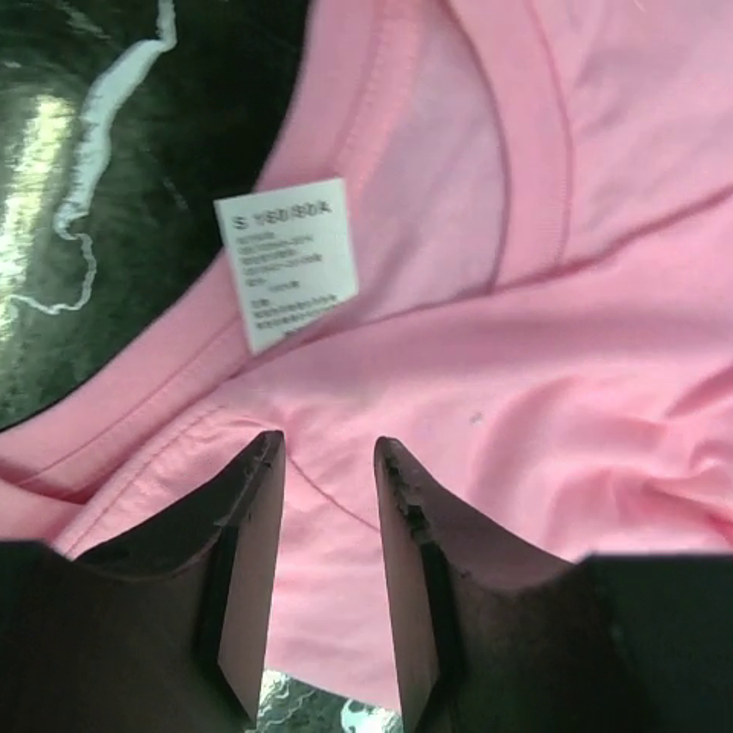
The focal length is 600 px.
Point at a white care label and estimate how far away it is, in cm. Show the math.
Position in the image: (289, 237)
Endpoints: (278, 190), (308, 324)
Size in pixels = √((308 − 278)² + (324 − 190)²) = 137 px
Actual size ≈ 3.7 cm
Distance = focal length × actual size ÷ size in pixels = 600 × 3.7 ÷ 137 = 16.2 cm
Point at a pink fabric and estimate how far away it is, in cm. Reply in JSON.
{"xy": [581, 327], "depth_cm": 18.3}
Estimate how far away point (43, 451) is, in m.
0.164
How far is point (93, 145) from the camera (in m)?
0.134
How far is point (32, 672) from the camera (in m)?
0.034
